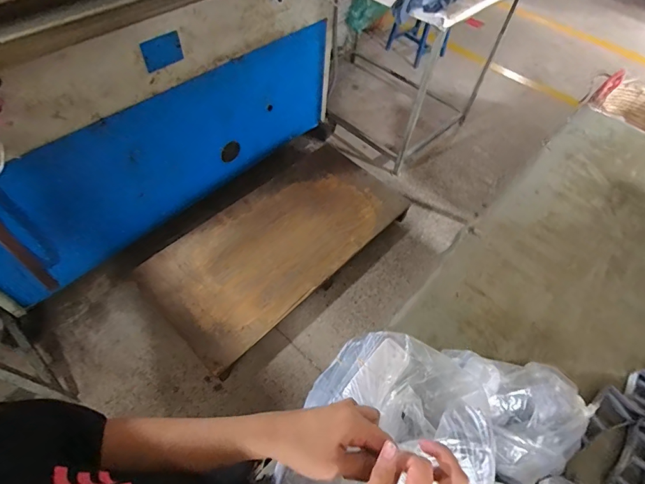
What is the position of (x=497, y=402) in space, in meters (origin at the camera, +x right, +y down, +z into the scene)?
(0.306, 0.280, 0.648)

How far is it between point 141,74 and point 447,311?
123.2cm

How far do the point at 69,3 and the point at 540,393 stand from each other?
1492 mm

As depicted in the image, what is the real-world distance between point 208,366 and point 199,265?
1.464 feet

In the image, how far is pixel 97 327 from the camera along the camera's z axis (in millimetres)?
1604

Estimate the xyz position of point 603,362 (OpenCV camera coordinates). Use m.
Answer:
(0.606, 0.259, 0.799)

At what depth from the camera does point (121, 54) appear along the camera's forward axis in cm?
113.4

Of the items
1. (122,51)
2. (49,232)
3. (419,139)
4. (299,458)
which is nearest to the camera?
(299,458)

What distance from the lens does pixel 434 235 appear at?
1.951 m

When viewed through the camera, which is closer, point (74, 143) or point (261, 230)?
point (74, 143)

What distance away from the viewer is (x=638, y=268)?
95.2 centimetres

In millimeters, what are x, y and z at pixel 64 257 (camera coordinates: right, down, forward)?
(-1105, 67, 1590)

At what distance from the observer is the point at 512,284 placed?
89.4cm

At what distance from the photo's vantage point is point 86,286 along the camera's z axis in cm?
177.4

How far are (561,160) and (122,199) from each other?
1.683 meters

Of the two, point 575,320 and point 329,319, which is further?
point 329,319

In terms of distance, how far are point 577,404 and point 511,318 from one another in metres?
0.236

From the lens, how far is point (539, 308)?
0.868 meters

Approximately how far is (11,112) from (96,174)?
1.370 feet

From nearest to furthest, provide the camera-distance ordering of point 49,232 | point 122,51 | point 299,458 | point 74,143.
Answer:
point 299,458 → point 122,51 → point 74,143 → point 49,232

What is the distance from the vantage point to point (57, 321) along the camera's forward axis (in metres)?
1.630

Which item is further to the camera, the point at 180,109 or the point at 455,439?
the point at 180,109

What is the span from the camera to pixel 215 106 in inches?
63.61
